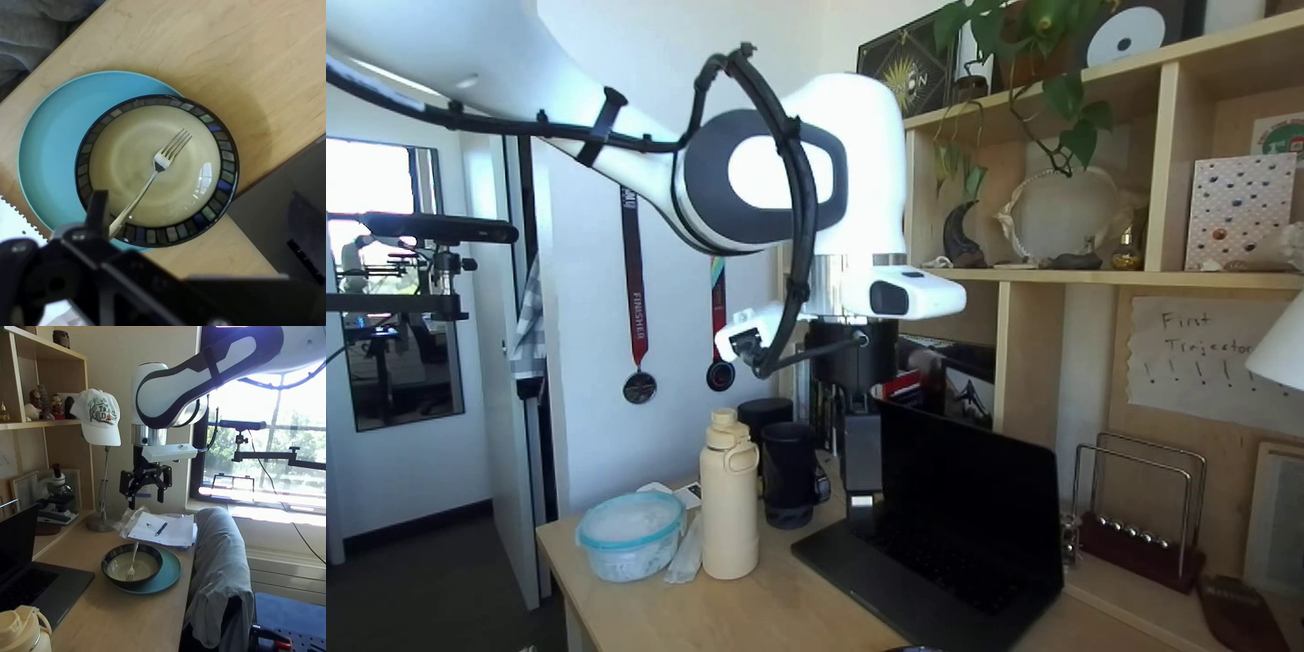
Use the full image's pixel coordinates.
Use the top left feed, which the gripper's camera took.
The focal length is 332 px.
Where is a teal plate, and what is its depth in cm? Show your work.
Pixel: (48, 136)
Edges: (28, 202), (131, 72)
Size in pixels = sqrt((131 - 28)^2 + (202 - 72)^2) = 166 px
Real size: about 22.2 cm
Distance = focal length * real size / size in pixels = 332 * 22.2 / 166 = 44.4 cm
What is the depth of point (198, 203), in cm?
44.4
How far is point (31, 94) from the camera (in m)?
0.425
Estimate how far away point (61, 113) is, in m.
0.427
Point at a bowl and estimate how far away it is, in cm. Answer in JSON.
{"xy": [119, 158], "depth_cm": 43.9}
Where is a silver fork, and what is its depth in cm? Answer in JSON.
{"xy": [150, 181], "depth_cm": 44.2}
